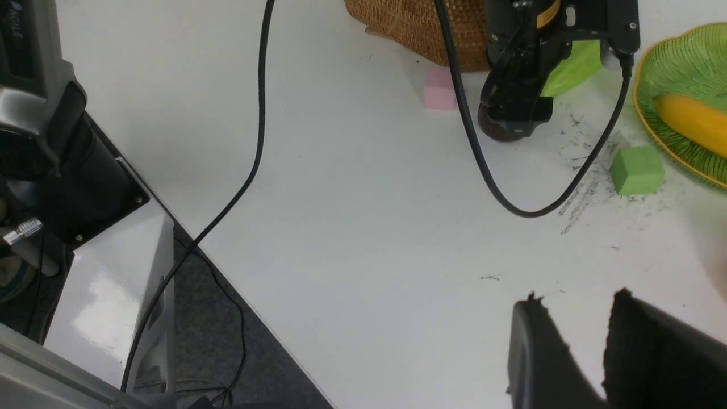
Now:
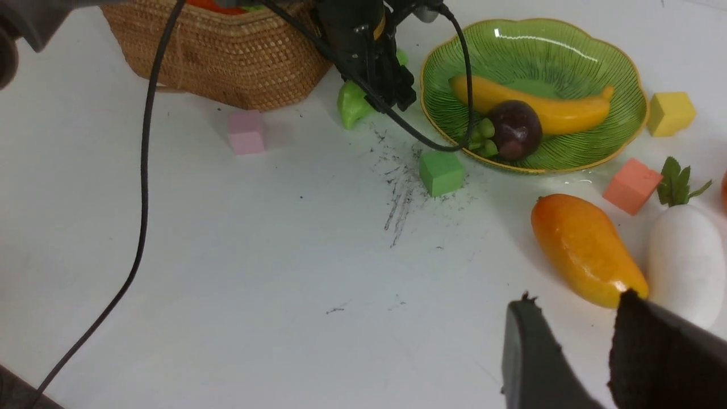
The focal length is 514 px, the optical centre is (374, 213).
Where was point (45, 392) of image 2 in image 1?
[224, 273]
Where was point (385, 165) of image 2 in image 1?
[574, 150]
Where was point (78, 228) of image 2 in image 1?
[276, 142]
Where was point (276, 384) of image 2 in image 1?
[421, 328]
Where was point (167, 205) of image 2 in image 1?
[354, 140]
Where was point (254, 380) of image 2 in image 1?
[401, 318]
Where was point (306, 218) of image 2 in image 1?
[481, 184]
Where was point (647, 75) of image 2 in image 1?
out of view
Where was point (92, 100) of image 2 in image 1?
[307, 31]
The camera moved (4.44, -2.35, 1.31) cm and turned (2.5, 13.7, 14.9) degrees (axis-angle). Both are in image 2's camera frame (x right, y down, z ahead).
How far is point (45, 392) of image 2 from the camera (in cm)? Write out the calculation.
Same point in image 1: (224, 273)
Lens distortion: small
With the camera's turn undone = (224, 273) rotated by (-2.5, -13.7, -14.9) degrees = (104, 361)
Disparity in x = 104 - 45 = 59 px
Pixels from centre = 104 - 374 = -270 px
Depth = (focal length * move right - pixels from centre * move ahead) / disparity = (514 * 4.44 - (-270) * 1.31) / 59 = (2282.16 - (-353.7)) / 59 = 2635.86 / 59 = 44.7 cm
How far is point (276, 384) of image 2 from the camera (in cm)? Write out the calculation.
Same point in image 1: (421, 328)
Lens distortion: small
With the camera's turn undone = (421, 328) rotated by (-2.5, -13.7, -14.9) degrees = (330, 351)
Disparity in x = 330 - 276 = 54 px
Pixels from centre = 330 - 374 = -44 px
Depth = (focal length * move right - pixels from centre * move ahead) / disparity = (514 * 4.44 - (-44) * 1.31) / 54 = (2282.16 - (-57.64)) / 54 = 2339.8 / 54 = 43.3 cm
